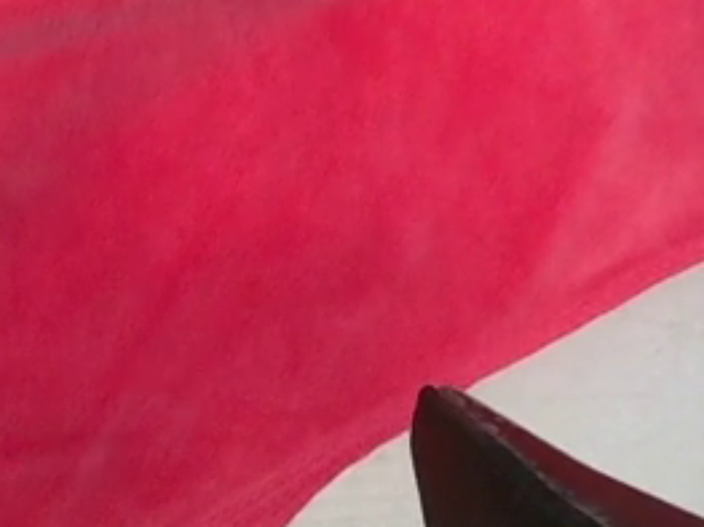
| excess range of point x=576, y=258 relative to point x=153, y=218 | 5.8 centimeters |
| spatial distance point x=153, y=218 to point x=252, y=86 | 4.3 centimeters |
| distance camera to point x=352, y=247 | 27.7 centimeters |
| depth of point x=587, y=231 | 31.1 centimeters |
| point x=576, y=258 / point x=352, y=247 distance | 7.1 centimeters |
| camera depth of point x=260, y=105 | 26.5 centimeters |
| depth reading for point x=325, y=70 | 27.3 centimeters |
